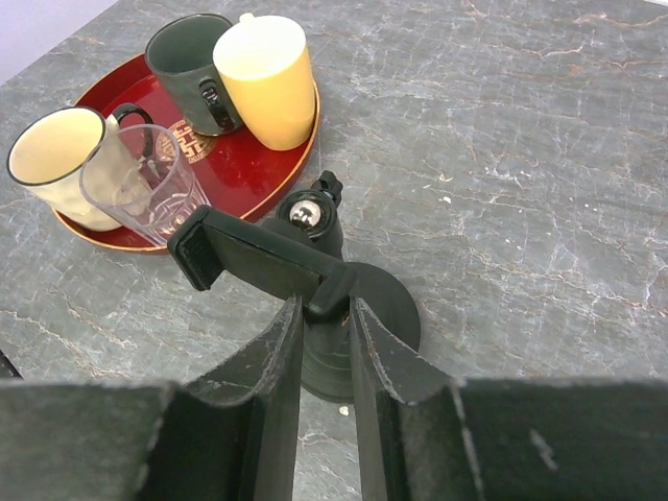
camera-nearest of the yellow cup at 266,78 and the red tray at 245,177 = the yellow cup
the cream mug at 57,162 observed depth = 371 millimetres
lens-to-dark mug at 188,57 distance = 426 millimetres
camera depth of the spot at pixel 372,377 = 95 millimetres
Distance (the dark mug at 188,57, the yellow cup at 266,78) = 152 millimetres
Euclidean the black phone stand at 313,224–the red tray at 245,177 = 262 millimetres
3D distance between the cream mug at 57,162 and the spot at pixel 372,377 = 396 millimetres
